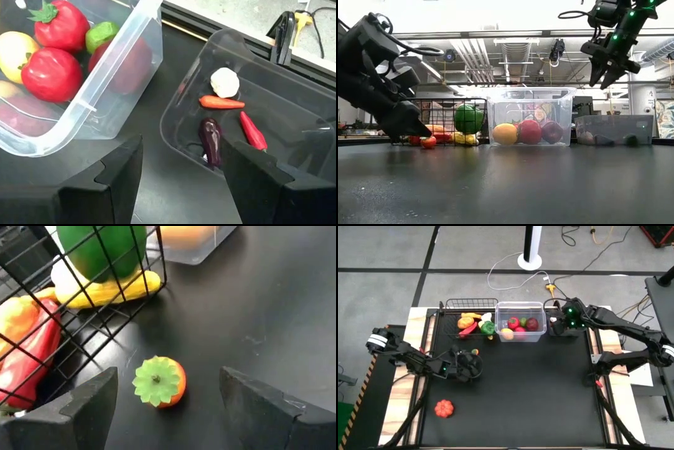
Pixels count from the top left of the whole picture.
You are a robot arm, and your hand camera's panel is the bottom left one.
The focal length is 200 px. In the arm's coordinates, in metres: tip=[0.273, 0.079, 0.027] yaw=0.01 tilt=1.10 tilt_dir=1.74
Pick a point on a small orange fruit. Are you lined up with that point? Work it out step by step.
Small orange fruit: pixel (159, 381)
Where the gripper would land if lowered straight down: (176, 388)
Gap right in the image ≈ -0.009 m
Gap up in the image ≈ 0.005 m
Image right, in the arm's axes = (cos(yaw), sin(yaw)) = (cos(0.01), sin(0.01)) = (1.000, 0.010)
Image up, in the arm's axes = (-sin(yaw), cos(yaw)) = (-0.010, 1.000)
Move = gap right × image right + gap up × image up = -0.009 × (1.000, 0.010) + 0.005 × (-0.010, 1.000) = (-0.009, 0.005) m
New position = tip + move = (0.273, 0.079) + (-0.009, 0.005) = (0.264, 0.084) m
Length of the move = √((-0.009)² + 0.005²) = 0.010 m
Lined up (within 0.02 m)? 0.010 < 0.02, so yes
